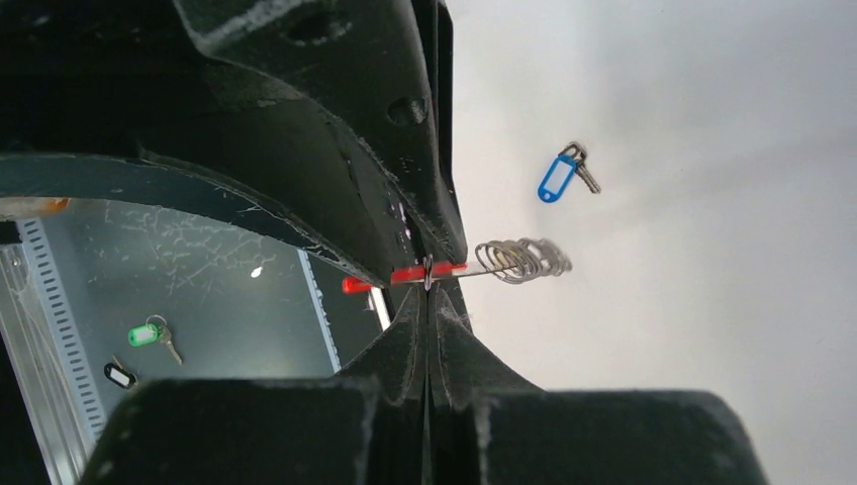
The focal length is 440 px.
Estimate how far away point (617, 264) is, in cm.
42.2
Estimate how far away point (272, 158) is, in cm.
10.4
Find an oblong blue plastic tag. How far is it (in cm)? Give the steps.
Position in the image: (563, 167)
Opposite edges: (543, 201), (570, 156)
Size in the image = √((570 − 543)² + (201 − 156)²) = 52 px
Actual size ≈ 4.9 cm
Distance from the camera = focal length × actual size ÷ size in the image = 440 × 4.9 ÷ 52 = 41.5 cm
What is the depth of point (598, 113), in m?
0.411
